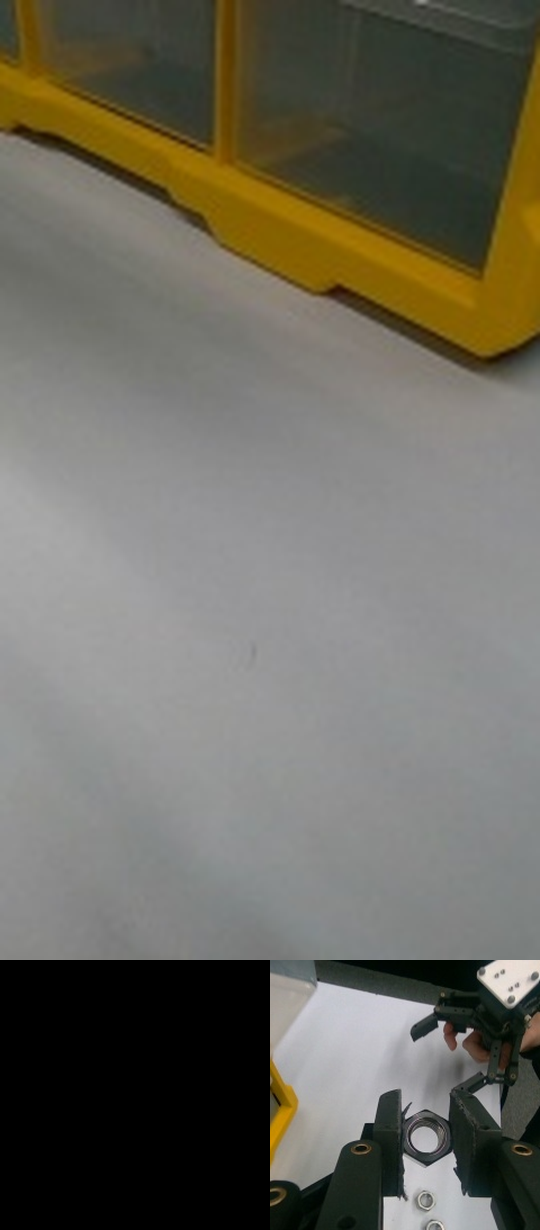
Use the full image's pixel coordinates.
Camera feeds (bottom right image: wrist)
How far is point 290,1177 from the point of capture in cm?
29.0

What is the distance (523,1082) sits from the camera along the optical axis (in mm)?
1293

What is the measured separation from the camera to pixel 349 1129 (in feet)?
1.09

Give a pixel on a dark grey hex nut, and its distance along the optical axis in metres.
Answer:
[425, 1135], 0.340 metres

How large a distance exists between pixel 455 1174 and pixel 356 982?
1363 mm

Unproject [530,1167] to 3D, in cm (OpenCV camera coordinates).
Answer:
(3.2, 1.9, 6.2)

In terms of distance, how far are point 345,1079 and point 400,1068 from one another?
3.51 inches

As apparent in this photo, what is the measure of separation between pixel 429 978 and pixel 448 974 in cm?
11.6

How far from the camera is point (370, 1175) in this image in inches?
2.39

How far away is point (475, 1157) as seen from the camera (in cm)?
7.5

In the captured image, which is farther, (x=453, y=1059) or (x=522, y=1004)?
(x=453, y=1059)

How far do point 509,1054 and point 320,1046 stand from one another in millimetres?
289

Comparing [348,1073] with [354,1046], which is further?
[354,1046]

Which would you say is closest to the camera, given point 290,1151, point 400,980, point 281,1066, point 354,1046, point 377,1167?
point 377,1167

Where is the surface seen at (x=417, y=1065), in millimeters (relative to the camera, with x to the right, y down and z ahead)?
(21, -49, 404)

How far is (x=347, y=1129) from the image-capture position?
33.2 cm

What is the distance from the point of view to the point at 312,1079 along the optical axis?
36.5 centimetres

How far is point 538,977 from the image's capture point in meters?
0.23
